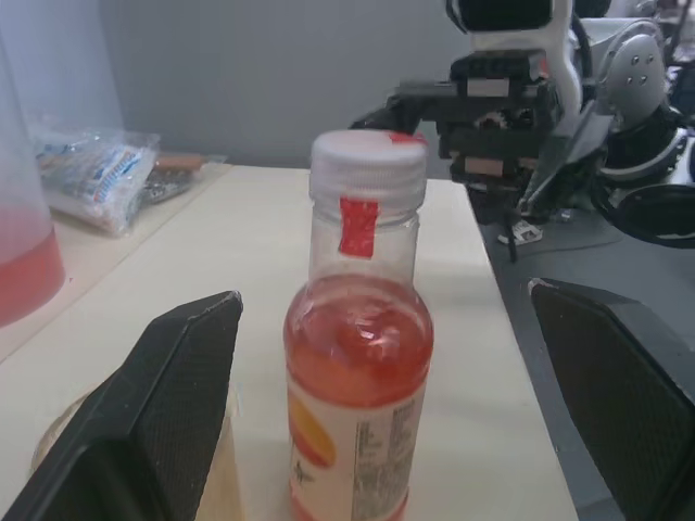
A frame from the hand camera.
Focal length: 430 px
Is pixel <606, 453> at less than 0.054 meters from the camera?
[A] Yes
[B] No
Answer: [B]
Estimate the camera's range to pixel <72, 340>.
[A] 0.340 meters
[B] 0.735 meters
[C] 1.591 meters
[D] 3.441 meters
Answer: [A]
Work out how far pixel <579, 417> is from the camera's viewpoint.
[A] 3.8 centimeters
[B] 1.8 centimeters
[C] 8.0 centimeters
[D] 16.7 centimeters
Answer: [C]
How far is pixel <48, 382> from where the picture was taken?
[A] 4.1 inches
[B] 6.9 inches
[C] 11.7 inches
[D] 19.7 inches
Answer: [C]
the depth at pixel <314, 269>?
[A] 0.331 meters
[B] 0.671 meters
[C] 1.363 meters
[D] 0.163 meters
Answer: [D]
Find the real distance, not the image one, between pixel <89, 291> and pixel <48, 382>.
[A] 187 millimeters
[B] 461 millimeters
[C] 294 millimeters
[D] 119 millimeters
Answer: [D]
